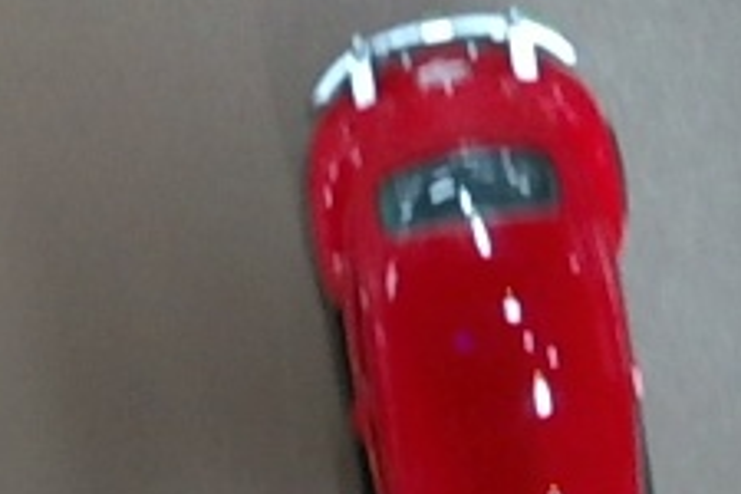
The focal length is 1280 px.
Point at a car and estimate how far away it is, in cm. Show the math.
Position in the image: (466, 159)
Opposite edges: (349, 419), (639, 377)
Size in the image = sqrt((639 - 349)^2 + (419 - 377)^2) = 293 px
Actual size: about 4.2 cm
Distance from the camera = focal length * actual size / size in the image = 1280 * 4.2 / 293 = 18.3 cm
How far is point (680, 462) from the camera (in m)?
0.20
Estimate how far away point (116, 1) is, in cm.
20.4
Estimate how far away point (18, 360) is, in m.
0.21
